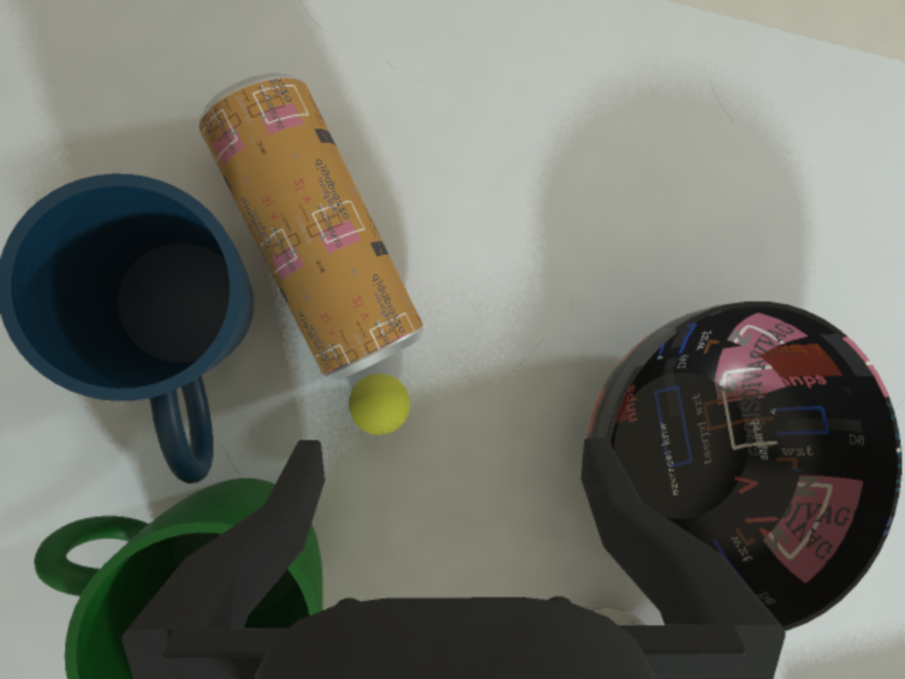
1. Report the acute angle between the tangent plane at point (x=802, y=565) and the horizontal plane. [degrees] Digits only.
74
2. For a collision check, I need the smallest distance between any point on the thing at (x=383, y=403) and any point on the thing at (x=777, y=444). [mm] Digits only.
88
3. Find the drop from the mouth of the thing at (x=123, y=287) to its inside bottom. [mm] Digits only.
84
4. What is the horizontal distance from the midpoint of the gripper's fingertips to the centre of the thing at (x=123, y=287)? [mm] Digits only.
120
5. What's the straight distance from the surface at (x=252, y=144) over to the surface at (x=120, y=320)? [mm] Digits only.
111
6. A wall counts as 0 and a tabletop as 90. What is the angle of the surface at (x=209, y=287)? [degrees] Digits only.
90
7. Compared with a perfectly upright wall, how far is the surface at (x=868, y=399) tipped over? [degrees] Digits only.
3
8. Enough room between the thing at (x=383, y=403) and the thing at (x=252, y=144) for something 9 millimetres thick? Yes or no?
no
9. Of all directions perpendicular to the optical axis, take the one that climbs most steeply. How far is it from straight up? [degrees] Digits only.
80
